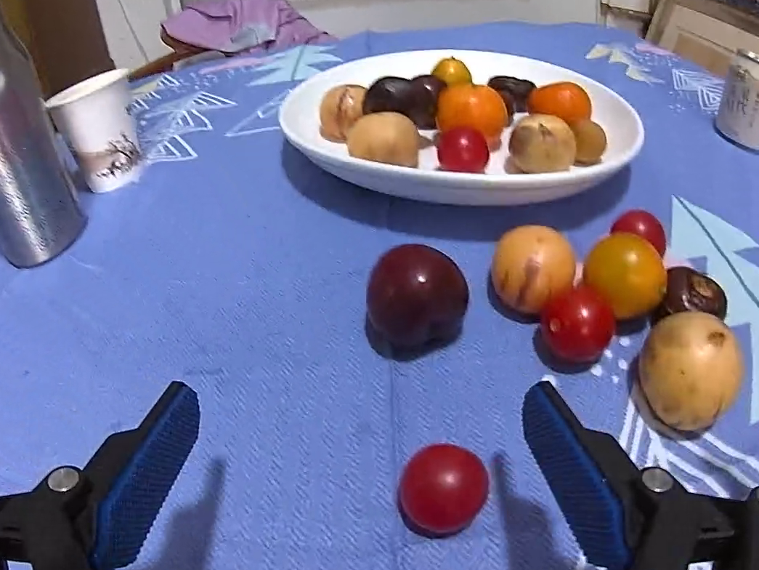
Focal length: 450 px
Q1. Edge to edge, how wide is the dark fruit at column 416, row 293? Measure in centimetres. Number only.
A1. 3.9

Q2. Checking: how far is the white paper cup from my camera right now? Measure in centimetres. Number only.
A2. 26.9

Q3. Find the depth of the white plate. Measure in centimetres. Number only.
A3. 20.3

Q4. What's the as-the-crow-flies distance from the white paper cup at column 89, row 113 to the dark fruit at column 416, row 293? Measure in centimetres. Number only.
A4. 27.1

